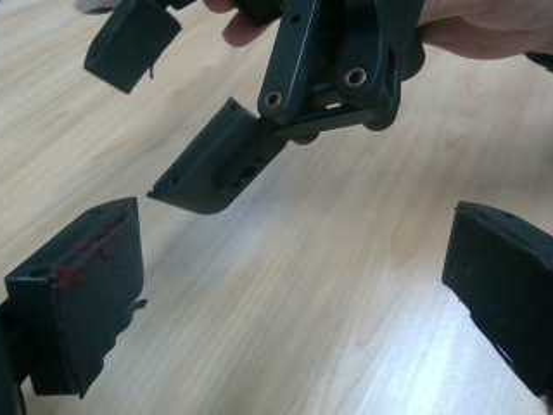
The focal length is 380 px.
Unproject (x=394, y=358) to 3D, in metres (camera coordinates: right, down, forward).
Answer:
(0.066, 0.084, 0.212)

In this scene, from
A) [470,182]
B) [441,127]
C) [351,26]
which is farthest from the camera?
[441,127]

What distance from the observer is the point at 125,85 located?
0.559 ft

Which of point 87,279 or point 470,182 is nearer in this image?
point 87,279

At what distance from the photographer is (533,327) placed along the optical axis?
0.237ft

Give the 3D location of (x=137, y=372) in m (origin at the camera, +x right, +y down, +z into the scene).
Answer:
(-0.075, 0.088, 0.196)

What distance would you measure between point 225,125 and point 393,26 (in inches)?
1.99

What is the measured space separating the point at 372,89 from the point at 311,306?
6.38 inches

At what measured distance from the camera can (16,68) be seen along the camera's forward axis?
32.9cm

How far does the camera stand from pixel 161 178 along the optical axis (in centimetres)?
11.1

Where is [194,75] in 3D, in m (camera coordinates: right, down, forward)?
(-0.075, -0.121, 0.340)

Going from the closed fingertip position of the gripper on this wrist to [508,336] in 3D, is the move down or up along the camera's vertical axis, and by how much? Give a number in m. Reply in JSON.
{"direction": "down", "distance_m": 0.019}

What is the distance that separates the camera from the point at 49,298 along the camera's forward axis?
6.1cm

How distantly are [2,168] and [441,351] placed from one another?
0.318 meters

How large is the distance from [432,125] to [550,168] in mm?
94

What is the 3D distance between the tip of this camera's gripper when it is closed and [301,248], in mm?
135

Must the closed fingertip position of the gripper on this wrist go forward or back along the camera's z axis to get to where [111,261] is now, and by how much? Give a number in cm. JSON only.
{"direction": "back", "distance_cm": 3.6}

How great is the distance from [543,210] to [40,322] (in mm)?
320

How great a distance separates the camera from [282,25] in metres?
0.105

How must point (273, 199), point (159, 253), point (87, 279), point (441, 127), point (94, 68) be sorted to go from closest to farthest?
point (87, 279) → point (94, 68) → point (159, 253) → point (273, 199) → point (441, 127)

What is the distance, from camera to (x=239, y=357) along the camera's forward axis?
0.675 feet

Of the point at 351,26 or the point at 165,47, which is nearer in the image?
the point at 351,26

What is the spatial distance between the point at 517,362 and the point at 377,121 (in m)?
0.061

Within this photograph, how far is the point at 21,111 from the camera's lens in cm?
29.8

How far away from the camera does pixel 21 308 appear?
0.061m

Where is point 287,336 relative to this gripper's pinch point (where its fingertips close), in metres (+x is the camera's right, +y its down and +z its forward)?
(0.002, 0.066, 0.101)

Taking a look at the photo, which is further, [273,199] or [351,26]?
[273,199]
